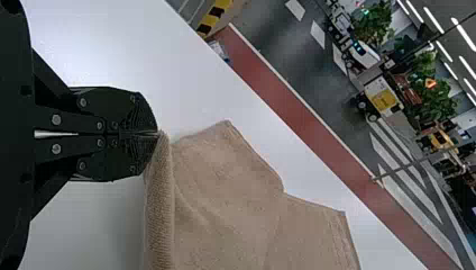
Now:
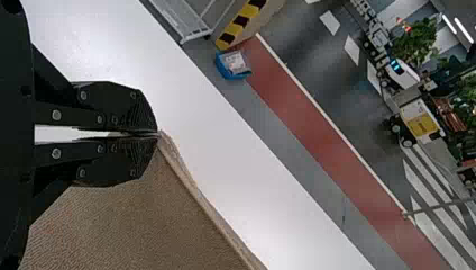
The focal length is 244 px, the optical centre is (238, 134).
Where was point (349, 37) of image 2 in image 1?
[314, 22]
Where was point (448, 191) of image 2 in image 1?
[409, 157]
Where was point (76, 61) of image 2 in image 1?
[149, 49]
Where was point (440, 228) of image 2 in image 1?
[403, 188]
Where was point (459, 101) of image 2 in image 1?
[415, 77]
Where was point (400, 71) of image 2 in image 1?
[362, 52]
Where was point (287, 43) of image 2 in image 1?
[259, 30]
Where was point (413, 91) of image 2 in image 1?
[375, 70]
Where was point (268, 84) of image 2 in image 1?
[246, 71]
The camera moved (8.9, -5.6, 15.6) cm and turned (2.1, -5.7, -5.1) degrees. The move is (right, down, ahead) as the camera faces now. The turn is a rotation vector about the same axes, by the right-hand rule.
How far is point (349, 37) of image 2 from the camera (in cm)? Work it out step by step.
In image 1: (314, 22)
Lens distortion: small
With the camera's turn undone = (314, 22) rotated by (-2.1, 5.7, 5.1) degrees = (350, 37)
Parallax in x = 350 - 349 = 1 px, too small to triangulate
Depth by eye ≈ 714.3 cm
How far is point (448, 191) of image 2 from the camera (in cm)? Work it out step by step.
In image 1: (409, 157)
Lens distortion: small
With the camera's turn undone = (409, 157) rotated by (-2.1, 5.7, 5.1) degrees = (446, 186)
Parallax in y = 186 - 191 = -5 px, too small to triangulate
Depth by eye ≈ 507.0 cm
